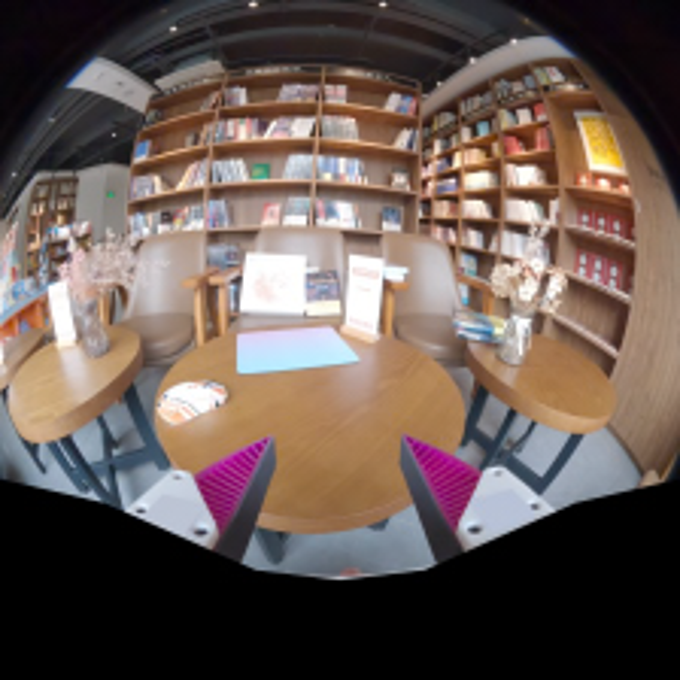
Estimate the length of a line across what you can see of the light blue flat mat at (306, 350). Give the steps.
Actual span ≈ 27.0 cm
Edges: (238, 350), (353, 350)
Apparent span = 353 − 238 = 115 px
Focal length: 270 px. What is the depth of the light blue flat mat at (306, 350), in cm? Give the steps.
Depth = focal length × actual span ÷ apparent span = 270 × 27.0 ÷ 115 = 63.4 cm
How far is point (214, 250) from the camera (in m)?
1.88
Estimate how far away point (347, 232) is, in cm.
226.6
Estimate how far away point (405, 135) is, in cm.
170.1
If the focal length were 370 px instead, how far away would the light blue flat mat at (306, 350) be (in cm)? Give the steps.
Depth = focal length × actual span ÷ apparent span = 370 × 27.0 ÷ 115 = 86.9 cm
